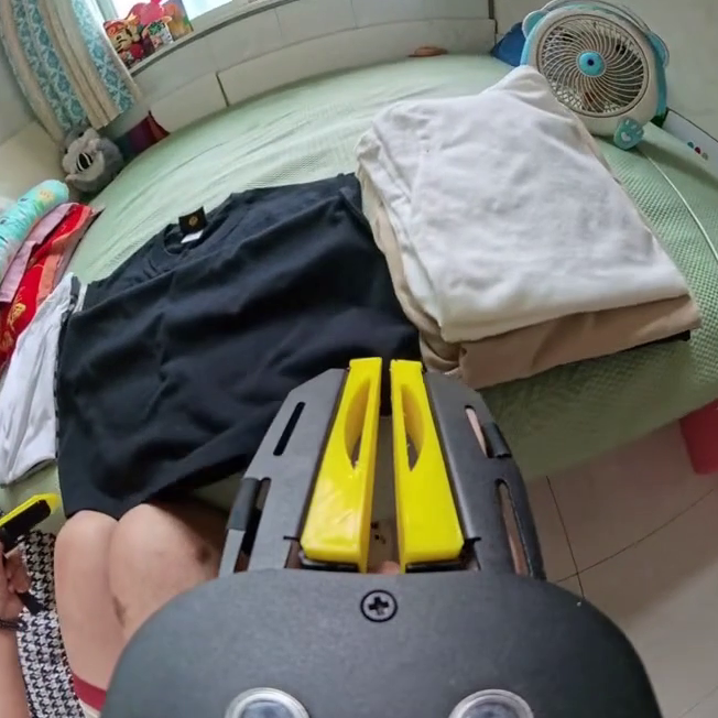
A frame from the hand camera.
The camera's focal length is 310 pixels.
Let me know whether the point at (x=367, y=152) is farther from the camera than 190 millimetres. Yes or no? yes
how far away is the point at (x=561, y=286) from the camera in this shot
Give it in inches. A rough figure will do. approximately 6 inches
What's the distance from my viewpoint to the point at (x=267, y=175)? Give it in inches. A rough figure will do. approximately 18 inches
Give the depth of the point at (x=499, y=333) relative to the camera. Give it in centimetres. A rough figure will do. approximately 17 centimetres
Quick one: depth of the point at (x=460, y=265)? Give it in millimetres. approximately 164 millimetres
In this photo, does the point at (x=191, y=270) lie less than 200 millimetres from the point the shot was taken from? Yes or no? no
